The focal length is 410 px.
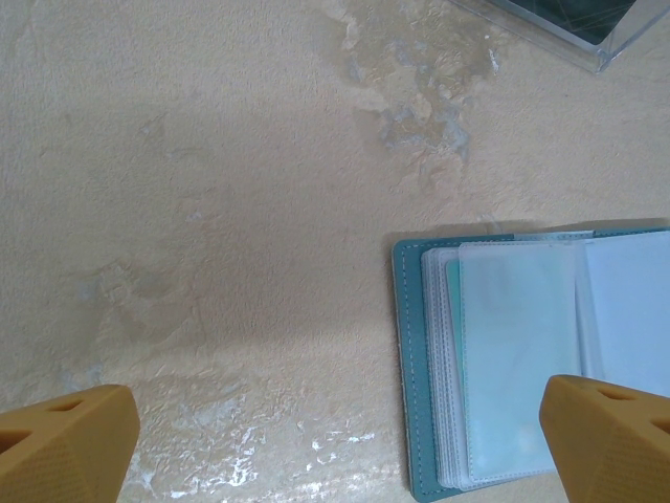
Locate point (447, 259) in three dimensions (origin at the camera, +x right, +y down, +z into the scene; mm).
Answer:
(47, 4, 164)

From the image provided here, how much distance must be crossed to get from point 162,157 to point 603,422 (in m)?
0.15

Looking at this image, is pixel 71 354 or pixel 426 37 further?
pixel 426 37

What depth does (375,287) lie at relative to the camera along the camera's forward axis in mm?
167

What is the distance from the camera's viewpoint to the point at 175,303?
0.15 meters

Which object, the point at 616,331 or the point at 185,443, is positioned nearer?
the point at 185,443

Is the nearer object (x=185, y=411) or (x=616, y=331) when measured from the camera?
(x=185, y=411)

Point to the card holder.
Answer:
(503, 367)

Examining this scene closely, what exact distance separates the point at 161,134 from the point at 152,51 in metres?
0.03

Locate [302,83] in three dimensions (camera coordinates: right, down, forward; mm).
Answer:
(-12, -67, 165)

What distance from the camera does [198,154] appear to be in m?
0.15

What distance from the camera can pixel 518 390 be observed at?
0.548 feet

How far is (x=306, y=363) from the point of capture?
15.7 cm

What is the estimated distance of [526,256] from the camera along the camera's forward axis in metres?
0.17

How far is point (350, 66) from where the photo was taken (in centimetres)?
17.1

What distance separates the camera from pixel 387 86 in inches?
6.88

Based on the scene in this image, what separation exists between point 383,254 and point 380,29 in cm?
9.7

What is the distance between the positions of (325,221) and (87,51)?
0.347 ft

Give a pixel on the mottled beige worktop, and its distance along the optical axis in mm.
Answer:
[209, 210], 152 mm
